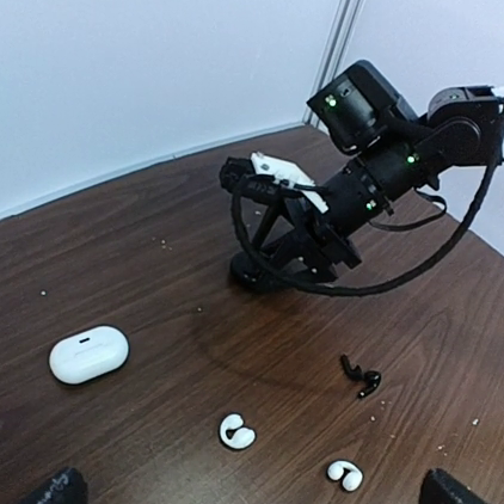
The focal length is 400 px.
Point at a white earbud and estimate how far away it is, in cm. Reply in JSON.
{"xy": [243, 437], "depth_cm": 29.3}
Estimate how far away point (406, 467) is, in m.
0.31
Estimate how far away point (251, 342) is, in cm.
37.1
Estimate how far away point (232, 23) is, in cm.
49.9
